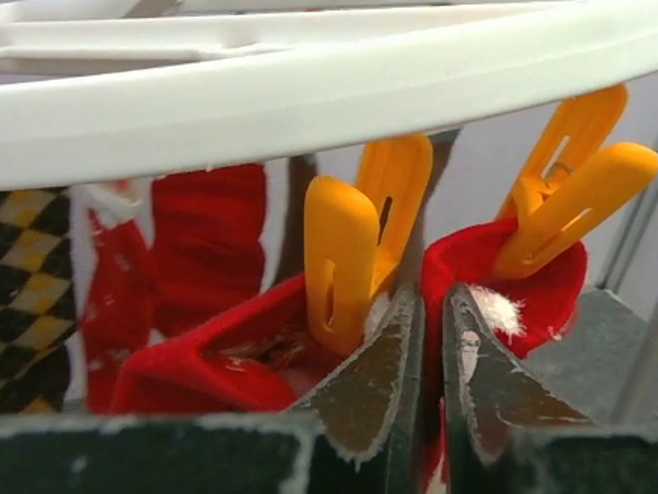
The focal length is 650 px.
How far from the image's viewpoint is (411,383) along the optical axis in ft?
0.303

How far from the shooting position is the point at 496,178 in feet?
2.518

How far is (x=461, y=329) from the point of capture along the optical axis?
11.0cm

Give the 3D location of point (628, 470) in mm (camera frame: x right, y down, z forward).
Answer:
(15, 11, 30)

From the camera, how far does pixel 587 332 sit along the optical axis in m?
0.848

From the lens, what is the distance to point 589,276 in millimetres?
968

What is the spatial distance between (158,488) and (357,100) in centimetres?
8.0

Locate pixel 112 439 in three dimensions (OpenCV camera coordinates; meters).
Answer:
(-0.011, 0.010, 0.036)

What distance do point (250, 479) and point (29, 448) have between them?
12 millimetres

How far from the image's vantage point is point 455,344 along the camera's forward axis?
10.4cm

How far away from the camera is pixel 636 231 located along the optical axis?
91.9cm

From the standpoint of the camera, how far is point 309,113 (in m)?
0.104

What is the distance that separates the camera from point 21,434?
3.7 cm

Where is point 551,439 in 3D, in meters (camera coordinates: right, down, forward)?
(0.011, 0.010, 0.032)
